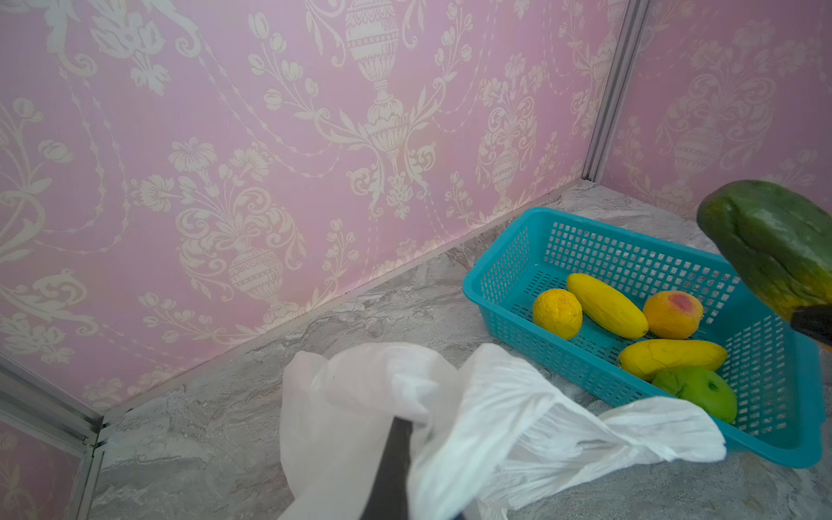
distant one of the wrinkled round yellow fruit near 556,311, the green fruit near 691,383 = the wrinkled round yellow fruit
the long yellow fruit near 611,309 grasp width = 0.058 m
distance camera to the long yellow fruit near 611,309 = 0.456 m
